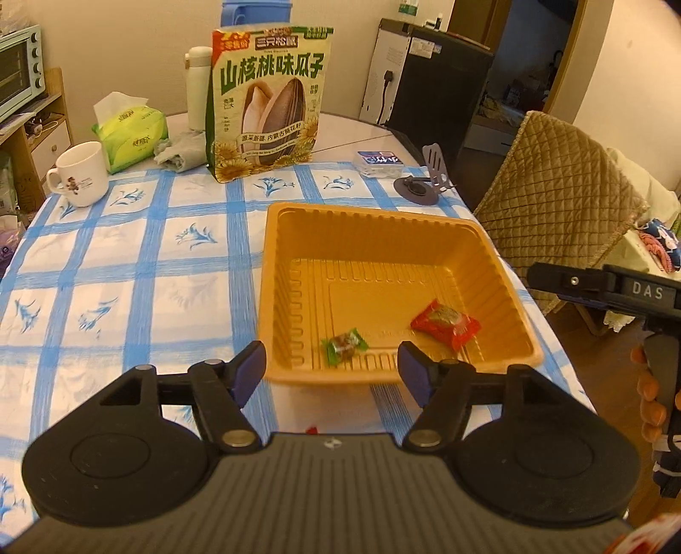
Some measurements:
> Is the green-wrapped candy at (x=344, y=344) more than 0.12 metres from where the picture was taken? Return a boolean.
true
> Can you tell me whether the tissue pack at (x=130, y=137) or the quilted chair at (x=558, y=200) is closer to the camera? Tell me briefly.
Should be the tissue pack.
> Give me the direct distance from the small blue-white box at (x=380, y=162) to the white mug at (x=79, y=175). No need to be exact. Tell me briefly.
Approximately 0.51 metres.
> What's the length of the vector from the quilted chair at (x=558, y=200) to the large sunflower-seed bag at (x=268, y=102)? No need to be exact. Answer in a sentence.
It comes to 0.75 metres.
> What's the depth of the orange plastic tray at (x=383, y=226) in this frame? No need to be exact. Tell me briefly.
Depth: 0.38 metres.
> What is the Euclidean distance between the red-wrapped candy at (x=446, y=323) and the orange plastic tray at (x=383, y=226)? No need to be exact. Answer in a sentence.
The distance is about 0.14 metres.
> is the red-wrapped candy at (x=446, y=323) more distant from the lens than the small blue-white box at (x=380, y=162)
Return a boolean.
false
